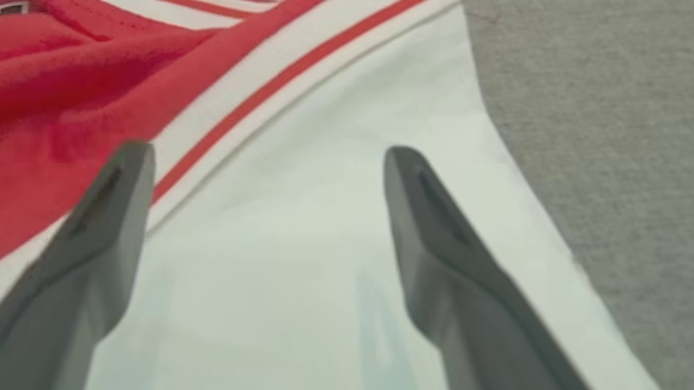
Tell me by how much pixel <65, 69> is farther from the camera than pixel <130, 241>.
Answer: Roughly 0.050 m
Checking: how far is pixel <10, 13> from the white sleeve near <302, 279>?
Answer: Roughly 0.123 m
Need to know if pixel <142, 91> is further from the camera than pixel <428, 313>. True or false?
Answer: True
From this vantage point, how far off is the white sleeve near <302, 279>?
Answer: Roughly 0.132 m
